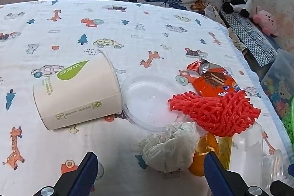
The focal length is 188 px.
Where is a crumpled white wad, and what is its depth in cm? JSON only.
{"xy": [170, 151], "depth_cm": 17.0}
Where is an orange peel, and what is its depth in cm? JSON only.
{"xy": [197, 164], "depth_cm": 18.9}
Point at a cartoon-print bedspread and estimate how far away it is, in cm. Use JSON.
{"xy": [34, 27], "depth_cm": 28.5}
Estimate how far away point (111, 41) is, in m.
0.31
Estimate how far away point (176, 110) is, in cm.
25.9
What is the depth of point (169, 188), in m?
0.19
